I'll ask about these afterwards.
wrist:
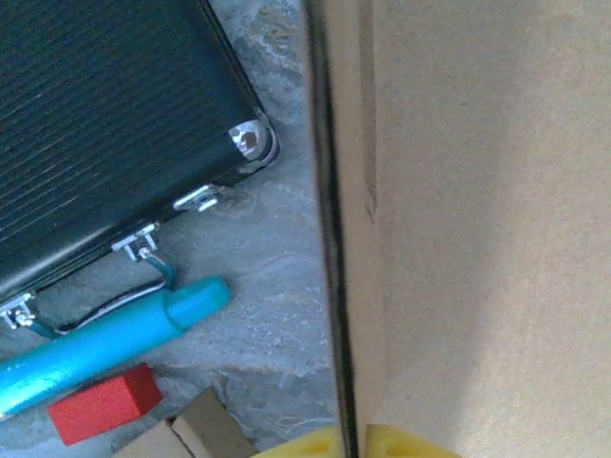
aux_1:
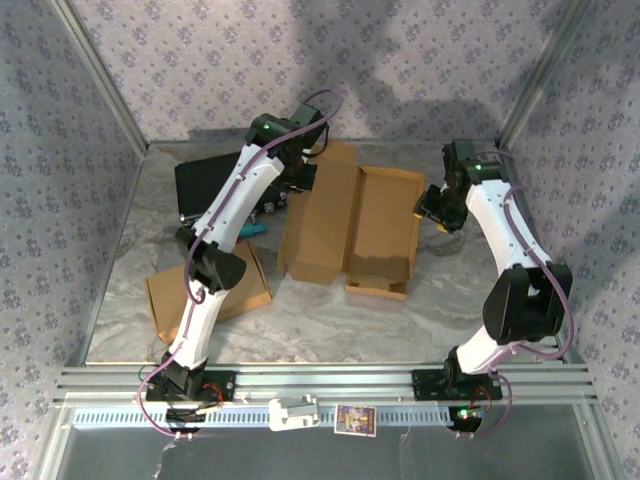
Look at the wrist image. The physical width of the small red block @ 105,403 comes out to 3.1 centimetres.
